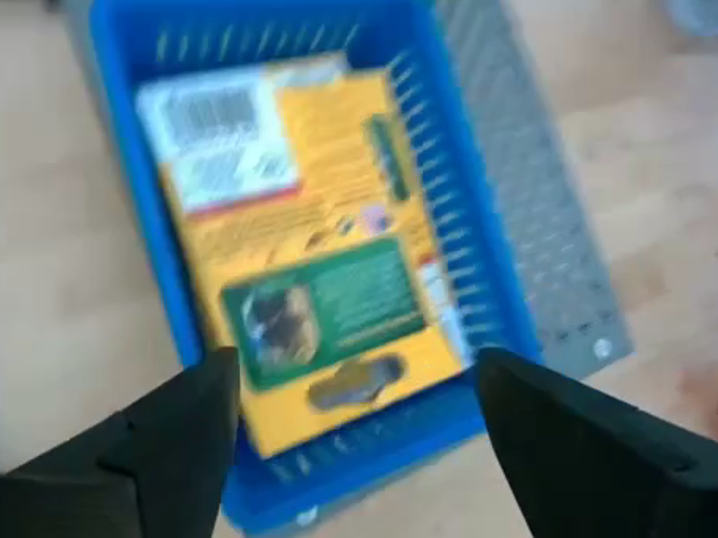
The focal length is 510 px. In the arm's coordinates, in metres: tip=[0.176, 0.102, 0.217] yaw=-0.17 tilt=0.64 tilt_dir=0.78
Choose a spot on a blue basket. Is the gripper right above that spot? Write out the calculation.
Blue basket: pixel (153, 26)
Going straight down, the gripper lands at: (185, 361)
Error right in the picture ≈ -0.039 m
Error up in the picture ≈ 0.136 m
Picture right, in the arm's axes = (cos(yaw), sin(yaw)) = (cos(-0.17), sin(-0.17)) = (0.986, -0.169)
Picture up, in the arm's axes = (-sin(yaw), cos(yaw)) = (0.169, 0.986)
Move = error right × picture right + error up × picture up = -0.039 × (0.986, -0.169) + 0.136 × (0.169, 0.986) = (-0.015, 0.141) m
New position = tip + move = (0.176, 0.102) + (-0.015, 0.141) = (0.161, 0.243) m
Distance to move = √((-0.015)² + 0.141²) = 0.142 m
Lined up (within 0.02 m)? 0.142 ≥ 0.02, so no
